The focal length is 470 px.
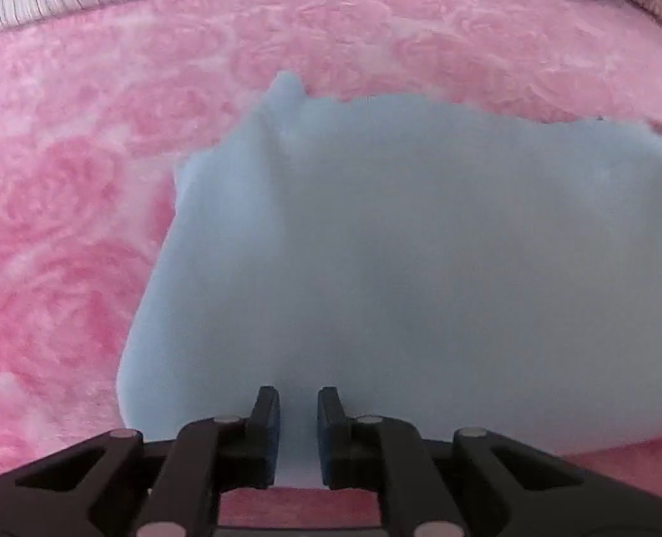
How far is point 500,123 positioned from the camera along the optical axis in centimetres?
29.0

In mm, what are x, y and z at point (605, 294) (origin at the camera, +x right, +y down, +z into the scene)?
(127, 10, 195)

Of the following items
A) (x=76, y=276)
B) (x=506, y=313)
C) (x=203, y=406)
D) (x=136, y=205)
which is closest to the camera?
(x=203, y=406)

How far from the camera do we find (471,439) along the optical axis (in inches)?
3.65

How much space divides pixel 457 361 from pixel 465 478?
9.6 cm

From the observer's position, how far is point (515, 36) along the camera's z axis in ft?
1.57

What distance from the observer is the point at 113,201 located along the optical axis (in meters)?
0.26

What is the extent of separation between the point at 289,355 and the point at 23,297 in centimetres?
15.1

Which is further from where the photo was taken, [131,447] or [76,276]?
[76,276]

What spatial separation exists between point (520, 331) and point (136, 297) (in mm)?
172

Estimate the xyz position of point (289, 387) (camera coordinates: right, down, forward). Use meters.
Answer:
(-0.014, 0.040, 0.158)

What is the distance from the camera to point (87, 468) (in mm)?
77

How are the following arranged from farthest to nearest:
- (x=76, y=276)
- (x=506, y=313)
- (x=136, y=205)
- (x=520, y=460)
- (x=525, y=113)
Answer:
(x=525, y=113) > (x=136, y=205) > (x=76, y=276) > (x=506, y=313) > (x=520, y=460)

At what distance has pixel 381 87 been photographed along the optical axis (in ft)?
1.22

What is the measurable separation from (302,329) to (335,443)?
0.253 ft

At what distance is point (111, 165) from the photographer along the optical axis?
0.29 metres

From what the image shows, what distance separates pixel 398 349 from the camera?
0.581 feet

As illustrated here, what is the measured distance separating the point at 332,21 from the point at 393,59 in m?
0.11

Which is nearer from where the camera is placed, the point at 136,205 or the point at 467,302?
the point at 467,302

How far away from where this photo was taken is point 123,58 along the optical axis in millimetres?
415

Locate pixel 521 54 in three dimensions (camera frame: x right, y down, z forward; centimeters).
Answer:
(20.4, -22.8, 44.3)

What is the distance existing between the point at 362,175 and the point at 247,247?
0.08 m

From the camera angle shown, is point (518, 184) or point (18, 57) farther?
point (18, 57)
